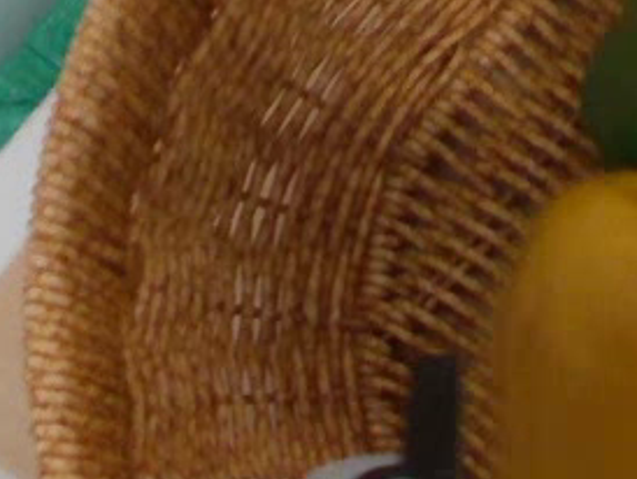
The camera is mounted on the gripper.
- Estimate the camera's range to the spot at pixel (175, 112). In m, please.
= 0.257
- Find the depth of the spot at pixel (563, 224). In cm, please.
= 21.4
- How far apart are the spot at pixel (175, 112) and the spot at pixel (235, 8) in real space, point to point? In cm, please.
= 2.3
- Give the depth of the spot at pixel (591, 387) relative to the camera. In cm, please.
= 20.1
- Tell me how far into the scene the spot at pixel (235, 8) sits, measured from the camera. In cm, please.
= 26.2
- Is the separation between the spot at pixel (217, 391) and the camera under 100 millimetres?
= no
